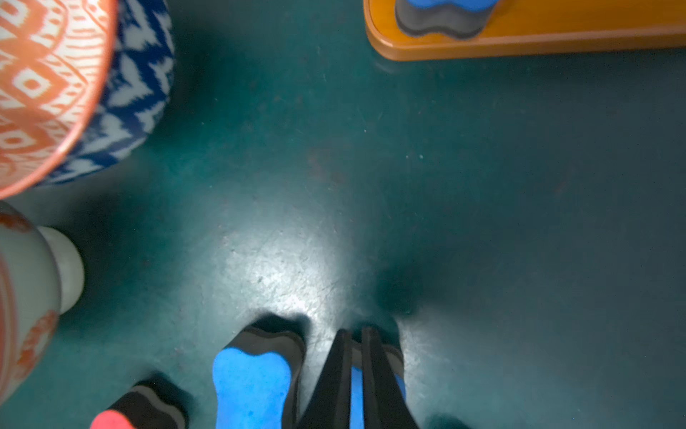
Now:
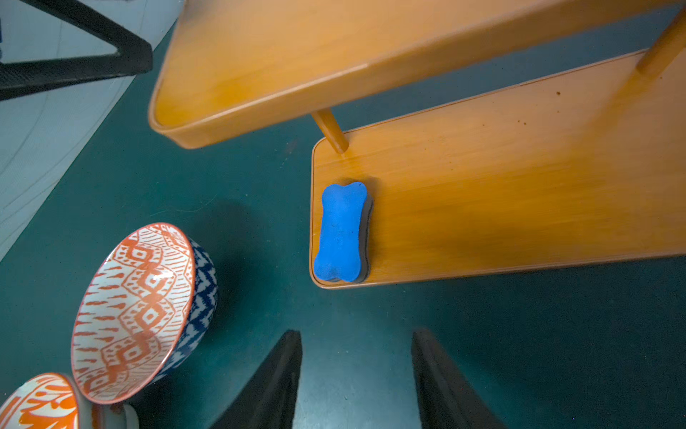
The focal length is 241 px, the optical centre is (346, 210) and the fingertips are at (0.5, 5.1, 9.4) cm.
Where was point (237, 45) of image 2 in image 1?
out of view
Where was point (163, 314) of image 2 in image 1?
[61, 84]
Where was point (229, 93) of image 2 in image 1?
out of view
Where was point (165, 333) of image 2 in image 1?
[76, 116]
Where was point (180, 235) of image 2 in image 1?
out of view
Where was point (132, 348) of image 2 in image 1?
[10, 132]
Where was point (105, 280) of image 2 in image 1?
out of view
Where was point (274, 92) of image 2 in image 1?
out of view
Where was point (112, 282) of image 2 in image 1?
out of view
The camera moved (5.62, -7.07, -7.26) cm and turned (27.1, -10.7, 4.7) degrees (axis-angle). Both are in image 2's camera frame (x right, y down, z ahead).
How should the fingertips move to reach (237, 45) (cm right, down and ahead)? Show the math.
In image 1: out of view, so can't triangulate
Estimated depth ≈ 12.4 cm
Right of the camera ≈ -5.7 cm
Down from the camera ≈ -7.9 cm
From the fingertips = (right, down, depth) - fingertips = (-5.7, -7.9, 12.4) - (0.5, 5.1, 9.4) = (-6.2, -13.0, 3.0) cm
If I closed now, would that point be between the fingertips? no
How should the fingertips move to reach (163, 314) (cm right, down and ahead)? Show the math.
In image 1: (61, 84)
Lens distortion: small, but non-square pixels can throw off triangulation
Estimated depth ≈ 21.6 cm
Right of the camera ≈ -16.5 cm
Down from the camera ≈ 8.7 cm
From the fingertips = (right, down, depth) - fingertips = (-16.5, 8.7, 21.6) - (0.5, 5.1, 9.4) = (-17.0, 3.6, 12.2) cm
If I closed now, would that point be between the fingertips? no
